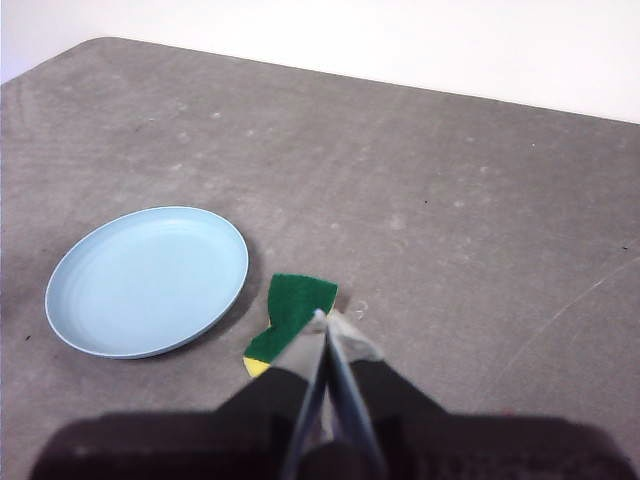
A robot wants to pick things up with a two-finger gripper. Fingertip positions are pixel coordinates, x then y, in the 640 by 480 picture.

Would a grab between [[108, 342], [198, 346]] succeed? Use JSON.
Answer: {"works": false, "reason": "too_narrow"}

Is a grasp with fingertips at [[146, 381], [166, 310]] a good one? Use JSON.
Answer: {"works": true}

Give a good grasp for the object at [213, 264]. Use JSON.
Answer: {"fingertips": [[114, 374], [125, 313]]}

